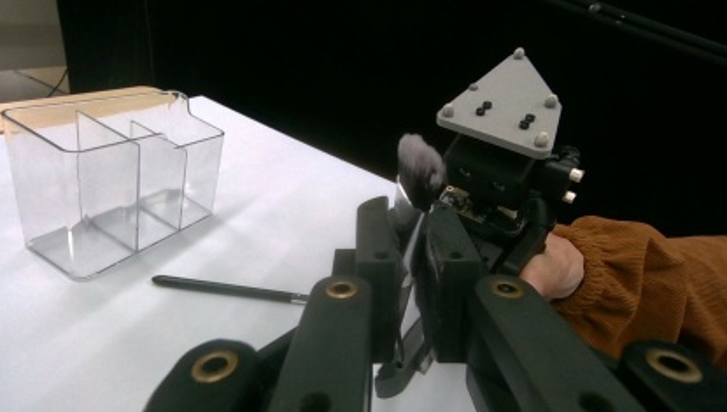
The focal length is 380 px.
the separate thin black stick at pixel (226, 288) z distance from camera (metres) ... 0.289
farther item, point (263, 262) vs point (310, 190) ... point (310, 190)
which nearer point (127, 172) or point (116, 28) ... point (127, 172)
depth to point (7, 284) (metres) ... 0.242
which farther point (216, 69) or point (247, 298) ... point (216, 69)
Euclidean point (247, 298)–the separate thin black stick at pixel (226, 288) (metres) ... 0.018
